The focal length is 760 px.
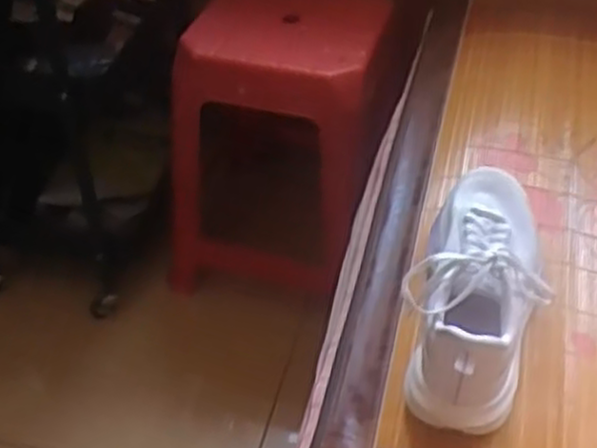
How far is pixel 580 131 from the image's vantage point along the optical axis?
34.99 inches

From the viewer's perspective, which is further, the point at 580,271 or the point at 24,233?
the point at 24,233

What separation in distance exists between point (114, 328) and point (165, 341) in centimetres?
9.8

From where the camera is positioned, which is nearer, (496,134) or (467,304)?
(467,304)

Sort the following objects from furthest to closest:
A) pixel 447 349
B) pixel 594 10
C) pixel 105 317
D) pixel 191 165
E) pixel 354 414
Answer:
pixel 105 317, pixel 191 165, pixel 594 10, pixel 354 414, pixel 447 349

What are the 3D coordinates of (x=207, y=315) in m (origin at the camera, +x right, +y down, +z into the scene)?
(-0.177, 0.178, 1.482)

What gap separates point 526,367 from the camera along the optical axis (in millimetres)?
652

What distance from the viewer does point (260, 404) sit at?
1482 mm

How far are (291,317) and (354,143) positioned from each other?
0.496 meters

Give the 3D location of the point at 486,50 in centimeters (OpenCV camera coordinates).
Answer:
(25.6, -23.7, 103.3)

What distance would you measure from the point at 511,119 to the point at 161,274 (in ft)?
2.562

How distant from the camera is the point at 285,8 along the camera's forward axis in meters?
1.198

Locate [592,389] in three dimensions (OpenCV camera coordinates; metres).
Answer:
(0.246, 0.138, 0.636)

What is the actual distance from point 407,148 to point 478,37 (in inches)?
10.37

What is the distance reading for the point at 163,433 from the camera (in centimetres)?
140.1

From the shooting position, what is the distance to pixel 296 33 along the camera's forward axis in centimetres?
115.1

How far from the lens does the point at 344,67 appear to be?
1.107 meters

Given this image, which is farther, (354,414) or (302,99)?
(302,99)

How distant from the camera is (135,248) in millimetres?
1389

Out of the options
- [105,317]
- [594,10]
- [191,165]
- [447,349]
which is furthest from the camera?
[105,317]

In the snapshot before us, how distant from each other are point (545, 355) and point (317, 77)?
1.921ft

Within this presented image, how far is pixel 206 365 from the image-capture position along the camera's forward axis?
146.4cm

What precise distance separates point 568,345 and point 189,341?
917 millimetres
